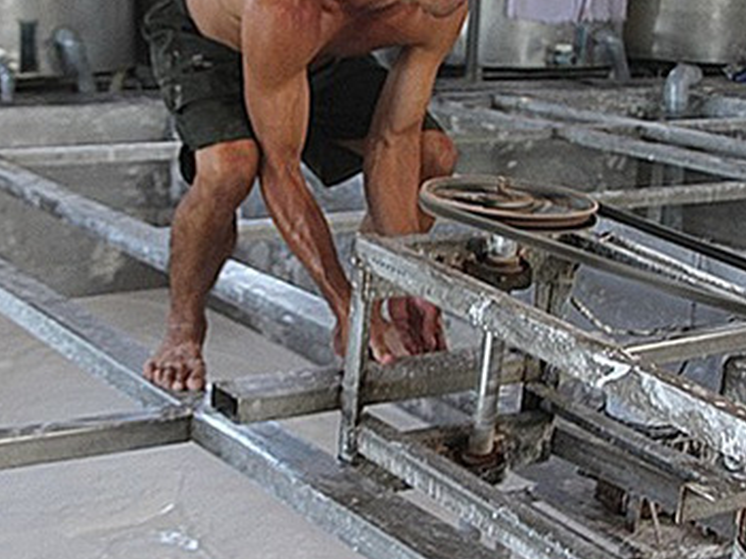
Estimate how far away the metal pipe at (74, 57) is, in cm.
517.2
